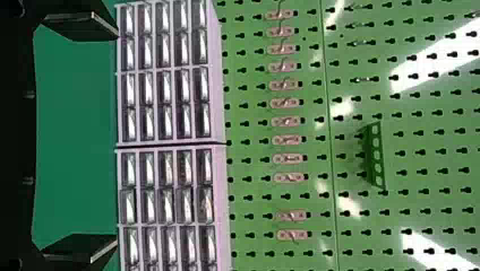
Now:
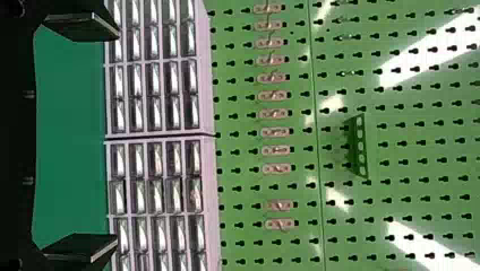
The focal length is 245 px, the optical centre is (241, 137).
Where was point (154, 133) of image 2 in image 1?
[165, 142]
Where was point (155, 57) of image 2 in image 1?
[167, 64]
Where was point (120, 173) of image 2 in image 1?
[131, 182]
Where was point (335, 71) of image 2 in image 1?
[349, 78]
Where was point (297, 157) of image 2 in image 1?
[310, 166]
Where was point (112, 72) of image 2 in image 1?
[124, 81]
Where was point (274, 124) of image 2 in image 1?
[286, 132]
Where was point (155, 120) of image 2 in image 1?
[166, 128]
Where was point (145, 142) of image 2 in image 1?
[156, 151]
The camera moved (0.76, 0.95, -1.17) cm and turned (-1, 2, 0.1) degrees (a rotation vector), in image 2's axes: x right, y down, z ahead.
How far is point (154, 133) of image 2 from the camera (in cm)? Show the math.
In image 1: (165, 142)
Lens distortion: small
Without the rotation = (165, 142) rotated by (1, -2, -0.1) degrees = (156, 138)
Shift in y = 138 - 133 = 5 px, too small to triangulate
Depth ~ 53.3 cm
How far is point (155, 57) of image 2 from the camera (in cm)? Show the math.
In image 1: (167, 64)
Lens distortion: small
Without the rotation = (167, 64) rotated by (1, -2, -0.1) degrees = (157, 59)
Shift in x = 157 - 155 = 2 px, too small to triangulate
Depth ~ 53.8 cm
